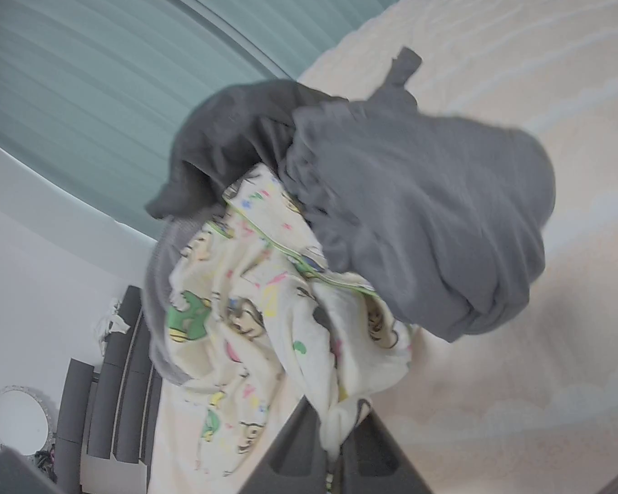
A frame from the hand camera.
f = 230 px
[INFO] more distant: the point at <415, 401> or the point at <266, 185>: the point at <266, 185>
[INFO] the point at <457, 255> distance to camera: 5.5 cm
[INFO] measured depth of the point at <195, 145>: 18.1 cm
